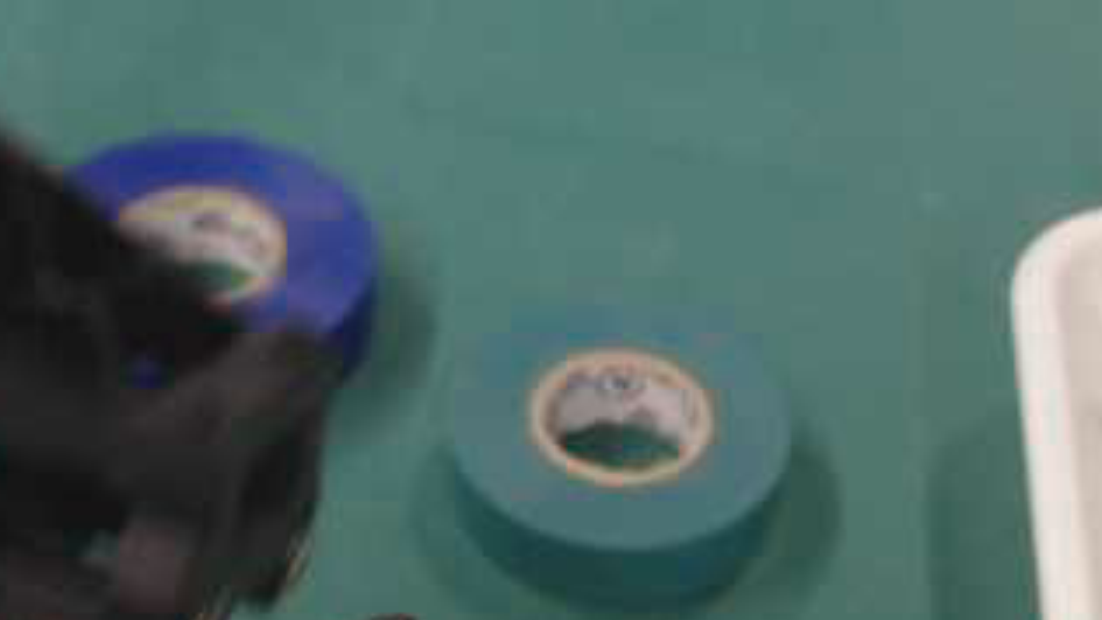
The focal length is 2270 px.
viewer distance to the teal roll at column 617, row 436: 19 inches.
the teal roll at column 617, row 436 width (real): 3 inches.
